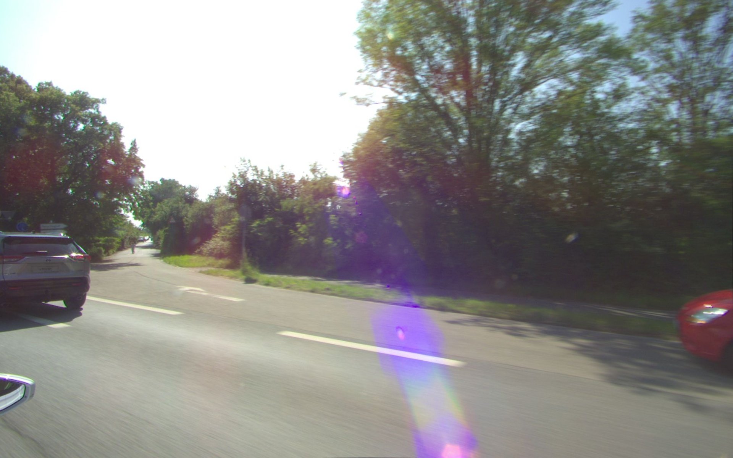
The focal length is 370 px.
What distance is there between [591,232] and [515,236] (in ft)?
7.41

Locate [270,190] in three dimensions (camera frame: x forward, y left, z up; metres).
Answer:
(23.78, 6.14, 2.79)

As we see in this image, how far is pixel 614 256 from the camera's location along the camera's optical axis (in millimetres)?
11366

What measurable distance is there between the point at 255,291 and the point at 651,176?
12.8 meters

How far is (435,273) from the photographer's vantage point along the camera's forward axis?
1412 centimetres

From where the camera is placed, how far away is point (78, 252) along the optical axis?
295 inches

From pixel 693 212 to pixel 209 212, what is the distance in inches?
1567

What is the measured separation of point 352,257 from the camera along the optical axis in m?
17.4

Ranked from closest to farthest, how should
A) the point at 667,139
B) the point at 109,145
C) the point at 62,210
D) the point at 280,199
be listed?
the point at 667,139 < the point at 280,199 < the point at 62,210 < the point at 109,145

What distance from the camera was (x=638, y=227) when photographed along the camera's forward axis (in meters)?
11.3

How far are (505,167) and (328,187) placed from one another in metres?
8.47

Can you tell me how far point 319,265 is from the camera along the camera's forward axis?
61.2 ft

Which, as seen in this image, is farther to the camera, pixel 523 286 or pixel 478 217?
pixel 478 217

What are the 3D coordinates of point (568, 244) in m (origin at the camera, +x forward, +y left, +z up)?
(12.03, -6.46, -0.26)

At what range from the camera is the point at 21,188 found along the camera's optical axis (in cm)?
2936

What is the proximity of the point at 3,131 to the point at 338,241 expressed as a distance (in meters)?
31.3

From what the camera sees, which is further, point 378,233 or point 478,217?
point 378,233

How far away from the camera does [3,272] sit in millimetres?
6545

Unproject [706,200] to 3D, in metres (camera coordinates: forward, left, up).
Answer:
(10.11, -9.15, 0.92)

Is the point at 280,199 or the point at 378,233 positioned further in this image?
the point at 280,199

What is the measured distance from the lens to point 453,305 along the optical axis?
8841 mm

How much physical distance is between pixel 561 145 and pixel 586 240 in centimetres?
451

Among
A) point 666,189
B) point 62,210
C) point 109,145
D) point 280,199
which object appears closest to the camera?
point 666,189
